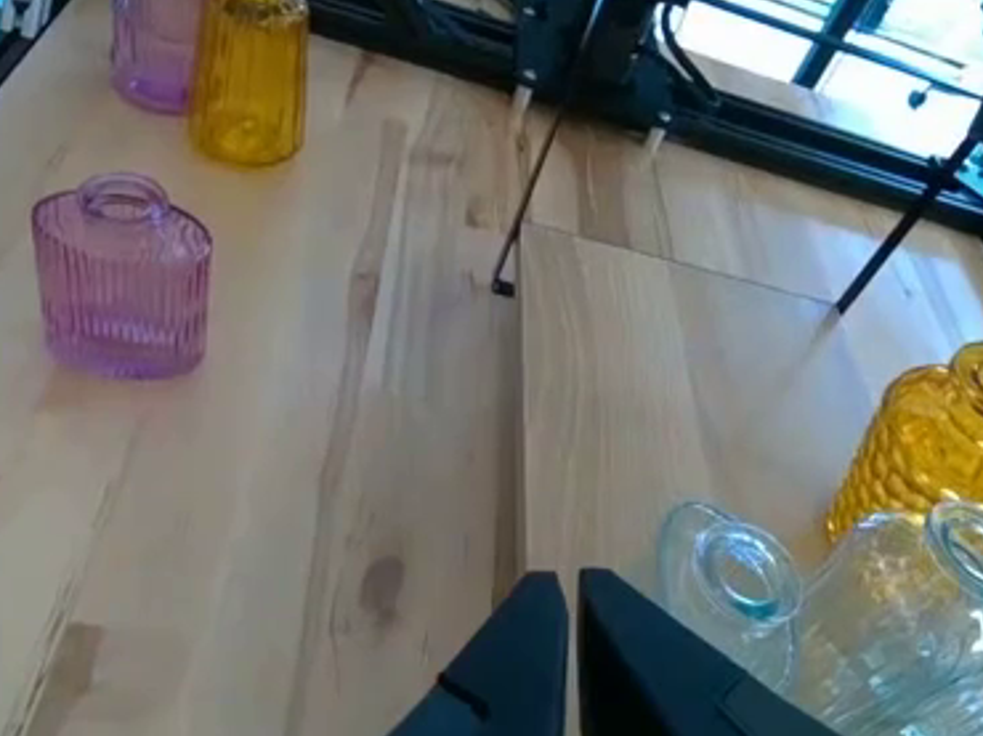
The small amber vase at (957, 445), compared to the ribbed pink vase at (118, 243), appears on the right side in the image.
The vertical direction in the picture that takes the small amber vase at (957, 445) to the ribbed pink vase at (118, 243) is up.
